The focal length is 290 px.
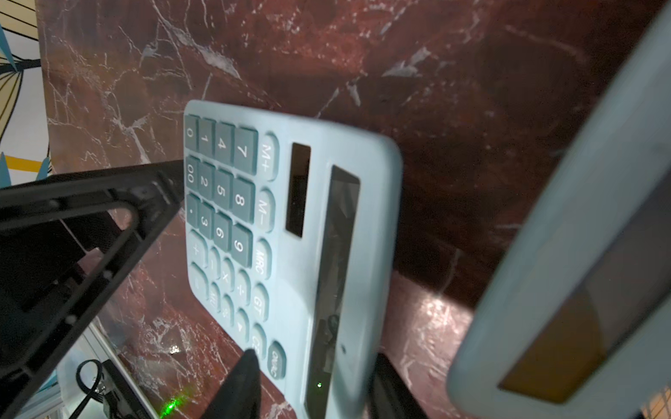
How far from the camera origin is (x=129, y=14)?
0.186 metres

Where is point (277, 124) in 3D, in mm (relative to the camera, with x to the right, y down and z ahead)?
(-23, -31, 110)

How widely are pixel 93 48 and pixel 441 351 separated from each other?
0.321m

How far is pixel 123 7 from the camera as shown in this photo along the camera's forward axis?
188 mm

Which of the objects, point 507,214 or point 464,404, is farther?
point 507,214

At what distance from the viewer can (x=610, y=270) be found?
0.201ft

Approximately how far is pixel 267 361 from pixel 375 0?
0.150 meters

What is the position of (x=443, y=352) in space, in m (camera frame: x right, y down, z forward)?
(0.043, 0.054, 0.123)

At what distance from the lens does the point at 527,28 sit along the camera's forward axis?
8.9 centimetres

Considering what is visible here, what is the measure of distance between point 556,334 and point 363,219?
0.048 m

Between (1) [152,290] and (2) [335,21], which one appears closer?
(2) [335,21]

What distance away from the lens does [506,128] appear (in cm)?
9.7

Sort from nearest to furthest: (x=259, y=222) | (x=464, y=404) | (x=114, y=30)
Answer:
(x=464, y=404)
(x=259, y=222)
(x=114, y=30)

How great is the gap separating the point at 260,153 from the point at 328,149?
0.040 metres

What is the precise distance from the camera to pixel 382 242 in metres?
0.075

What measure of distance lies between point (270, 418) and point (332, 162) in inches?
7.20

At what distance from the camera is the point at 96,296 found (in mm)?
88

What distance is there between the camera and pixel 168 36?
170 mm

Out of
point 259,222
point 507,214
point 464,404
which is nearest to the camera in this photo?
point 464,404

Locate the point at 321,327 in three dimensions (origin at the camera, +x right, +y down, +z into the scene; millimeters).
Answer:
(-6, 40, 105)

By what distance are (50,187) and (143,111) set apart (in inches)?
5.80

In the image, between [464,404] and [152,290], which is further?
[152,290]

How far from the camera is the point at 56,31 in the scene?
251 millimetres
